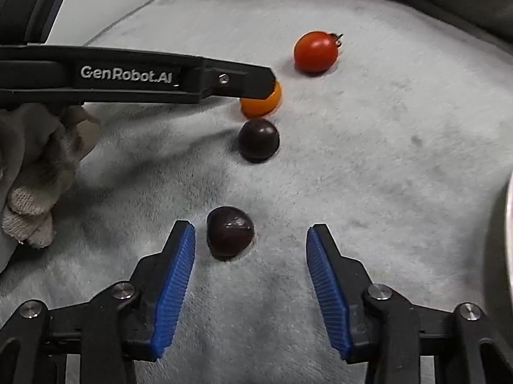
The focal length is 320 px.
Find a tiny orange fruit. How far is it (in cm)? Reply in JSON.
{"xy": [254, 108], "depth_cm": 20.3}
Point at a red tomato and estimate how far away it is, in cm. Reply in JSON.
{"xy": [317, 50], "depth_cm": 21.4}
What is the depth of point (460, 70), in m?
0.207
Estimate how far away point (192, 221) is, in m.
0.165
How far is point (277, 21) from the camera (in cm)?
27.8
